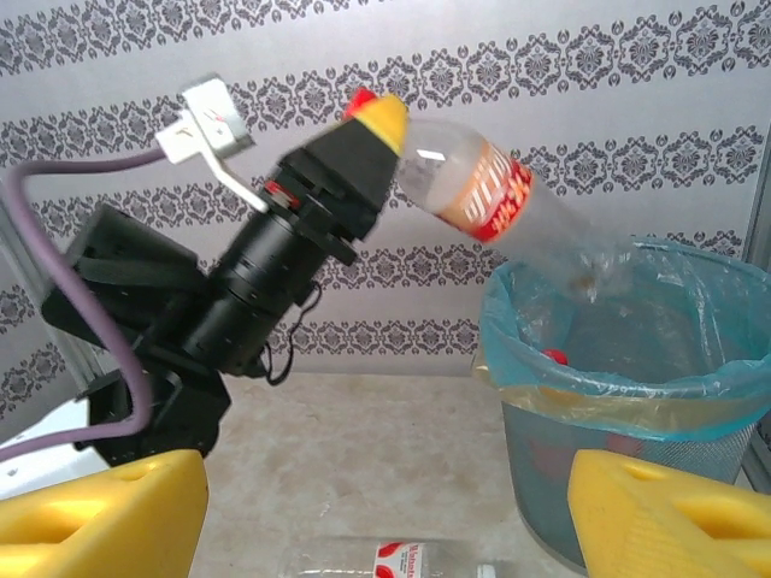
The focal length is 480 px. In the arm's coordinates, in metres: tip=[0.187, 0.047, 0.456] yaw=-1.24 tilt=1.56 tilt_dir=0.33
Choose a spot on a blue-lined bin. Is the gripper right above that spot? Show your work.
Blue-lined bin: at (627, 399)
Where the gripper would land: below the image
Offset right in the image ≈ 0.147 m
Offset up in the image ≈ 0.195 m
Image right, in the arm's axes = (cos(yaw), sin(yaw)) = (cos(-1.24), sin(-1.24)) = (0.325, -0.946)
Image up, in the arm's axes = (-sin(yaw), cos(yaw)) = (0.946, 0.325)
Move = offset right · image right + offset up · image up = 0.147 · (0.325, -0.946) + 0.195 · (0.946, 0.325) = (0.232, -0.076) m
New position = tip + move = (0.187, 0.047) + (0.232, -0.076) = (0.419, -0.029) m
Distance to move = √(0.232² + (-0.076)²) = 0.244 m
Lined up (within 0.02 m)? 0.244 ≥ 0.02, so no
